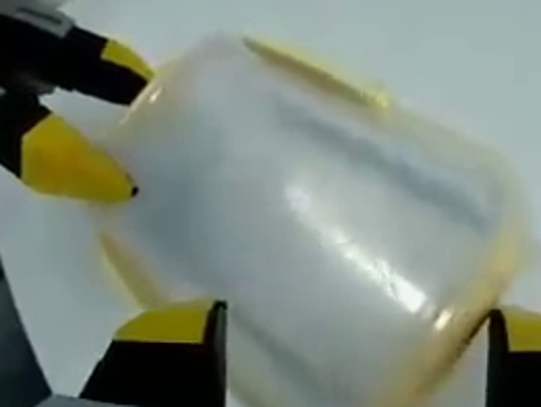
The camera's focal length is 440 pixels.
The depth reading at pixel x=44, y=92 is 8.6 in.
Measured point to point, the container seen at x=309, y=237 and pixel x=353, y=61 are 4.4 in apart.
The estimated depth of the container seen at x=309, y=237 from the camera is 8.2 in.
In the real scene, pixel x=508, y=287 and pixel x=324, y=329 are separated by 3.2 in, point to point.
